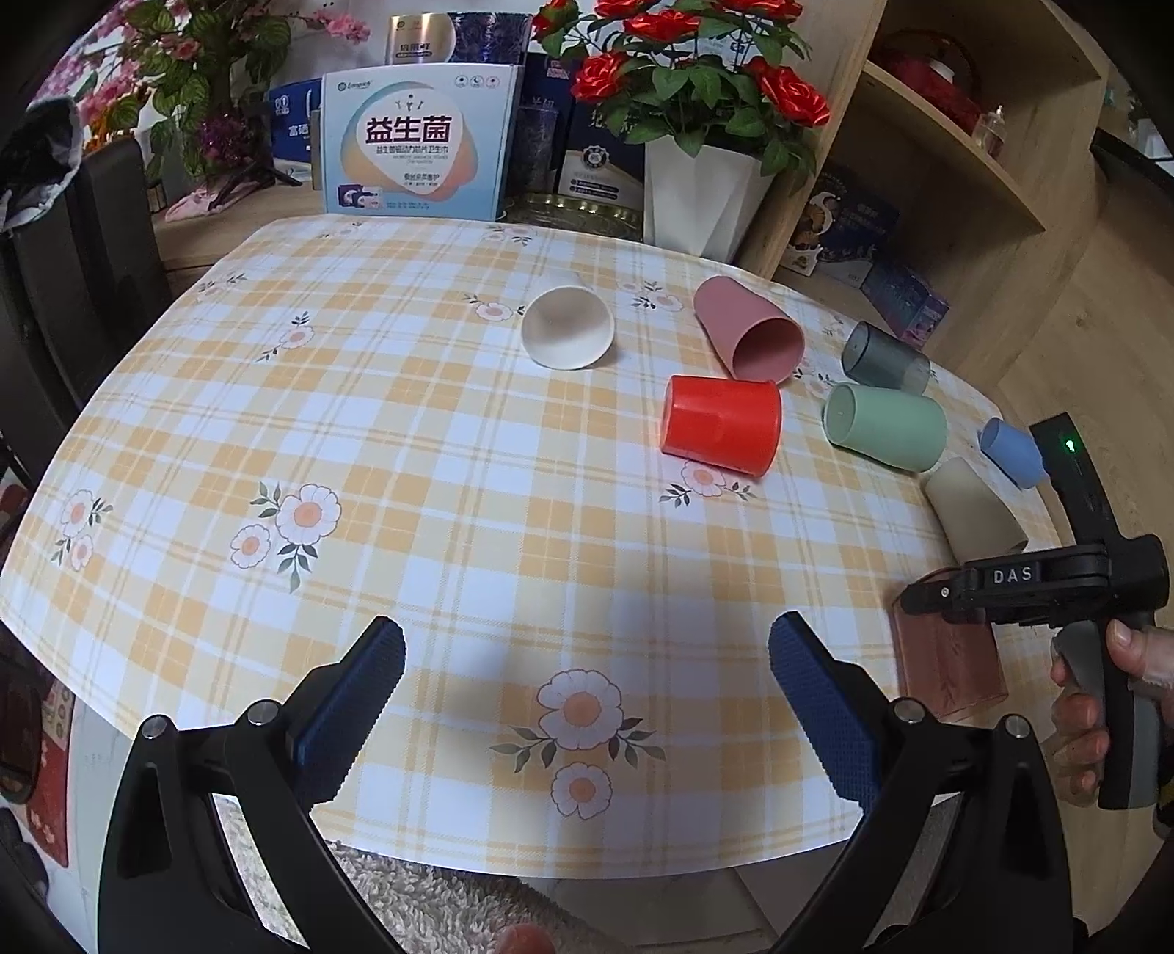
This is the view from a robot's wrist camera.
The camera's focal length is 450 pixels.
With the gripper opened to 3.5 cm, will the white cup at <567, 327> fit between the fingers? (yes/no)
No

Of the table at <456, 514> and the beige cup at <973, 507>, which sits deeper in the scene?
The beige cup, I'd say.

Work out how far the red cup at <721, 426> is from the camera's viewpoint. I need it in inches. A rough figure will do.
10 in from the camera.

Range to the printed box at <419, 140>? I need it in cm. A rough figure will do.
Looks like 44 cm.

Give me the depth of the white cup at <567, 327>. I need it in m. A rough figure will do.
0.31 m.

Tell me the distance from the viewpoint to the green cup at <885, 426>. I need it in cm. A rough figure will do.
The camera is 31 cm from the green cup at <885, 426>.

